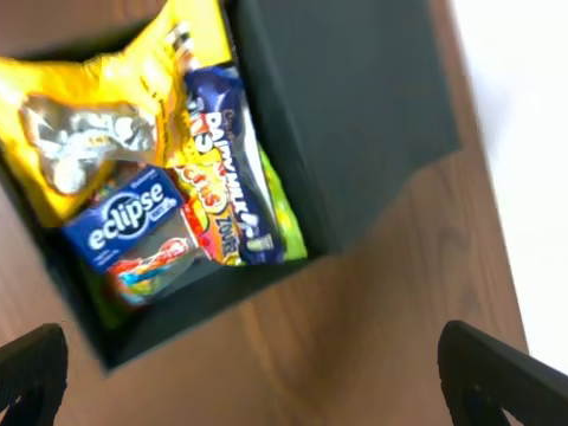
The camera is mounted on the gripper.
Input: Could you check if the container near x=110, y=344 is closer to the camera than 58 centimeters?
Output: Yep
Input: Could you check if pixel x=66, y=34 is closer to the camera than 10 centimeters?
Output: Nope
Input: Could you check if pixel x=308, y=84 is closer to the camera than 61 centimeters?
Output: Yep
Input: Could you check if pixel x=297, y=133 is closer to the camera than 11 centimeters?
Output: Nope
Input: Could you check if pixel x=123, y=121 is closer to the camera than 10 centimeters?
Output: Nope
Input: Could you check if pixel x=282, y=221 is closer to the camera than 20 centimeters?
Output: Nope
